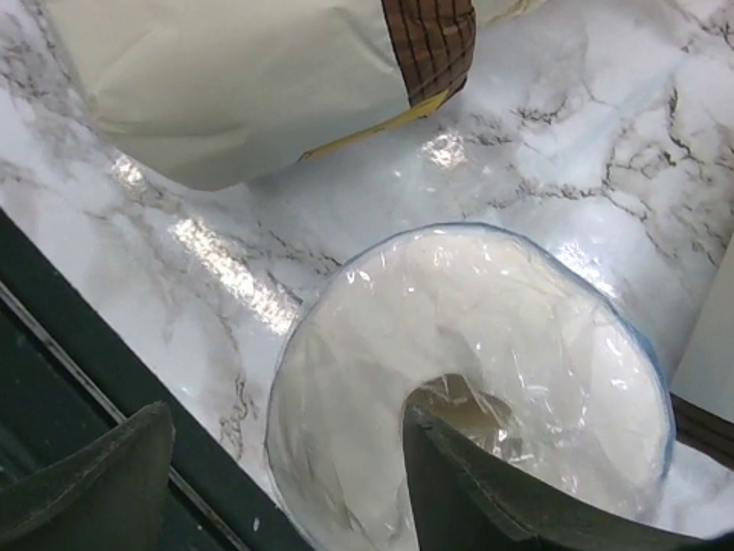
(1) Lateral offset, tool tip to the roll at 460,319?
[A] 4.7cm to the right
[B] 4.7cm to the left
Solution: A
(2) Can you tell how far the roll at 460,319 is from the camera?
[A] 16.4cm
[B] 9.8cm
Solution: A
